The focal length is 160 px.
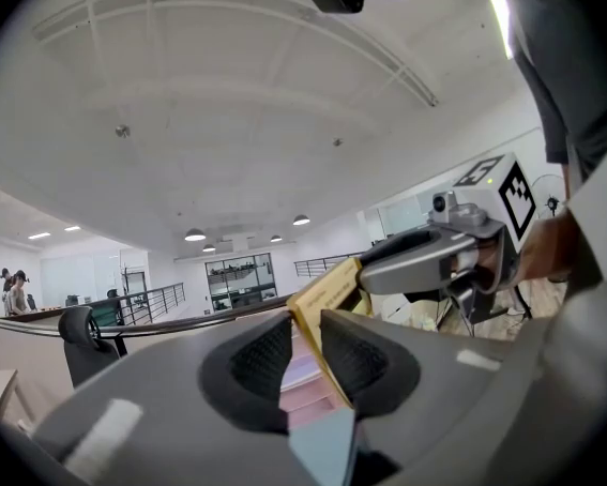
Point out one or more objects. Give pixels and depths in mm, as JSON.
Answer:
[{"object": "calculator", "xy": [323, 298], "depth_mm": 120}]

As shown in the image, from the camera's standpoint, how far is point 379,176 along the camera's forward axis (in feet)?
11.27

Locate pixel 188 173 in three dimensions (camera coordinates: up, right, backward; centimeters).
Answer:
(141.8, -238.9, -274.3)

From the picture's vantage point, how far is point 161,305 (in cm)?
364.0

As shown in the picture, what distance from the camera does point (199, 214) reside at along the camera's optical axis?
14.274 ft

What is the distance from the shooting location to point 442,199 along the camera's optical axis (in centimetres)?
12.9

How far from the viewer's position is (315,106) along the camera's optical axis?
2.12 metres

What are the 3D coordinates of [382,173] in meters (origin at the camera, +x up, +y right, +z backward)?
(1.595, 1.861, -3.357)

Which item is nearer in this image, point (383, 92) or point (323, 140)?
point (383, 92)

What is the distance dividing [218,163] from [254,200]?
1.86 metres

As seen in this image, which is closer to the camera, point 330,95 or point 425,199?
point 330,95

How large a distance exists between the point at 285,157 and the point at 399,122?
2.67 m

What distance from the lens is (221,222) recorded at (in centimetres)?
526.8

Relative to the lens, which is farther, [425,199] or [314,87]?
[425,199]

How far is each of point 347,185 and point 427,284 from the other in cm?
456.9

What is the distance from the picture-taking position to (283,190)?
4.50m

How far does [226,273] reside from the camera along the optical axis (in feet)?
21.18

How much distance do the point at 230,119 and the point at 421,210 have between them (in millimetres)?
5253
